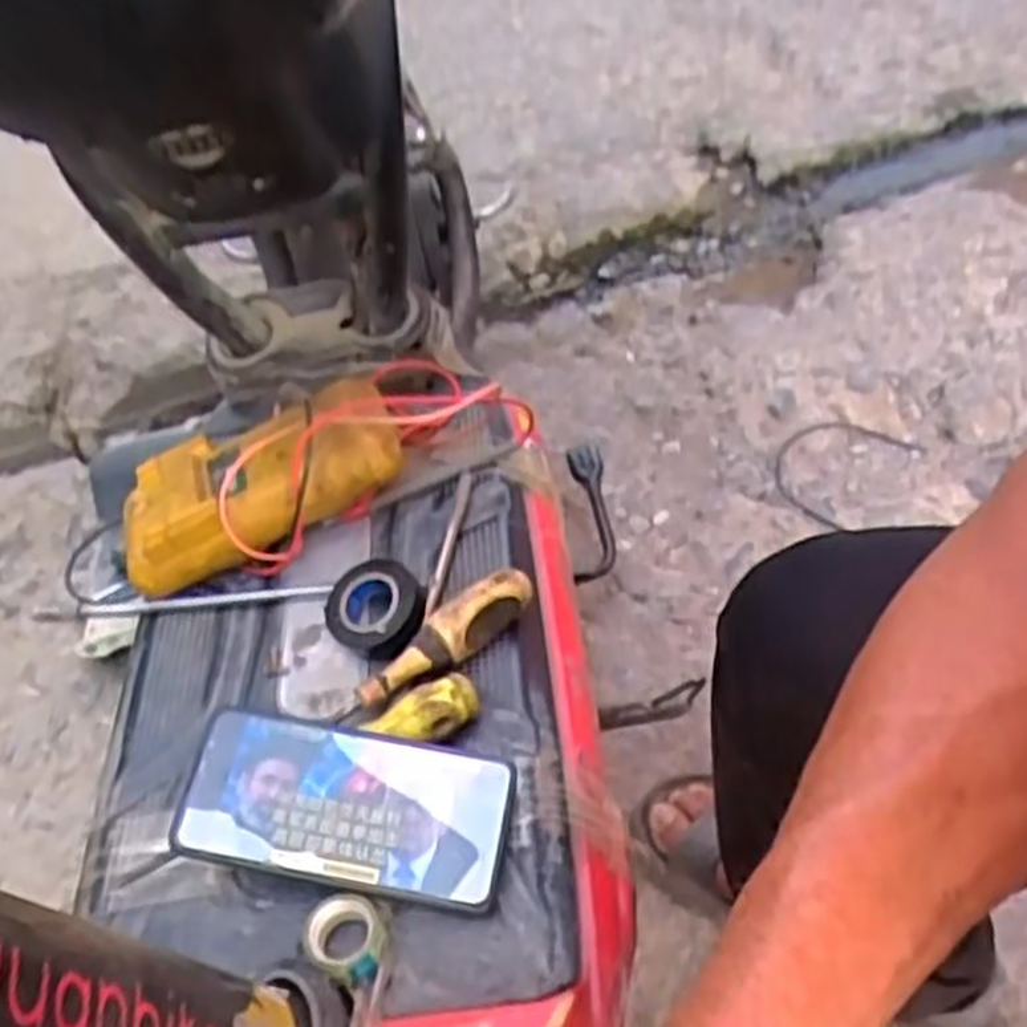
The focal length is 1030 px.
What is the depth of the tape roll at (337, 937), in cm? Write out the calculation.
Edges: (347, 893), (347, 986)
Physical size across the line of sight ≈ 4.4 cm
Apparent size = 986 − 893 = 93 px
Distance = focal length × physical size / apparent size = 1030 × 4.4 / 93 = 48.7 cm
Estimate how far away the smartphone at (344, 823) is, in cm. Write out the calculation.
Edges: (191, 778), (505, 839)
Physical size across the line of sight ≈ 16.2 cm
Apparent size = √((505 − 191)² + (839 − 778)²) = 320 px
Distance = focal length × physical size / apparent size = 1030 × 16.2 / 320 = 52.1 cm
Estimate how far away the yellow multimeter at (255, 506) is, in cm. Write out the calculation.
Edges: (125, 555), (396, 426)
Physical size across the line of sight ≈ 19.2 cm
Apparent size = √((396 − 125)² + (555 − 426)²) = 300 px
Distance = focal length × physical size / apparent size = 1030 × 19.2 / 300 = 65.9 cm
